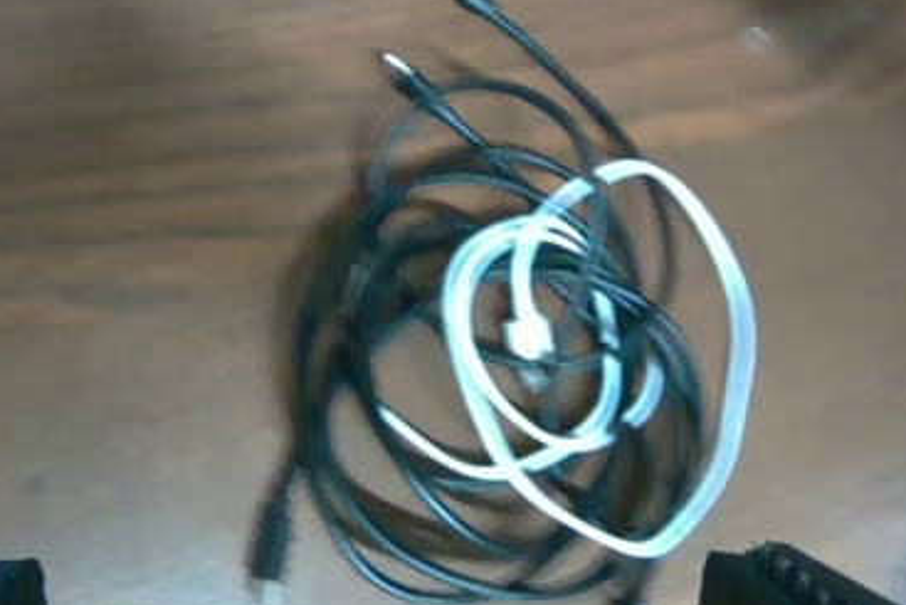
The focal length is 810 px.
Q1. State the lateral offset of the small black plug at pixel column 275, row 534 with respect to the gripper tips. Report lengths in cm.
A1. Left: 3.2cm.

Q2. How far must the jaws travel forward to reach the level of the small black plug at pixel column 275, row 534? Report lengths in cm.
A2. 12.7cm.

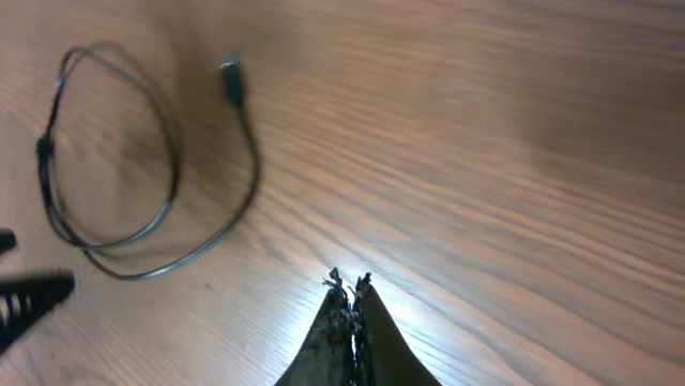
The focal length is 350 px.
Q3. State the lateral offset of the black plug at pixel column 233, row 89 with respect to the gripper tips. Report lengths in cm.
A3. Left: 8.5cm.

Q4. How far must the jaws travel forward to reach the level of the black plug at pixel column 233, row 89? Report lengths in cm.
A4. 21.2cm.

